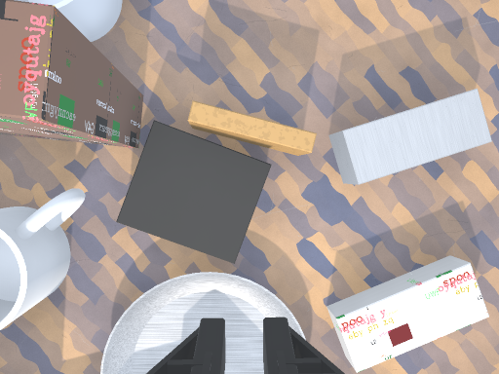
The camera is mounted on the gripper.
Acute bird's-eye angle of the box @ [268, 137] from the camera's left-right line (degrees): 14
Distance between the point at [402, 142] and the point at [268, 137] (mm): 99
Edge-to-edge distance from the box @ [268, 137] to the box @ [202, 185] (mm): 7
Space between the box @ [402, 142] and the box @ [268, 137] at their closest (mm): 22
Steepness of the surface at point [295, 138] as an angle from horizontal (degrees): 0
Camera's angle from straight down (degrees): 5
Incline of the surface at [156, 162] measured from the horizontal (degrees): 0
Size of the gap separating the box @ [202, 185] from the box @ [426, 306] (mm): 88
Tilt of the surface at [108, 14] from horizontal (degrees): 85
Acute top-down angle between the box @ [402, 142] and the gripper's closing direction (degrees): 17
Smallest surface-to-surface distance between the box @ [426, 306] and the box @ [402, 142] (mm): 85
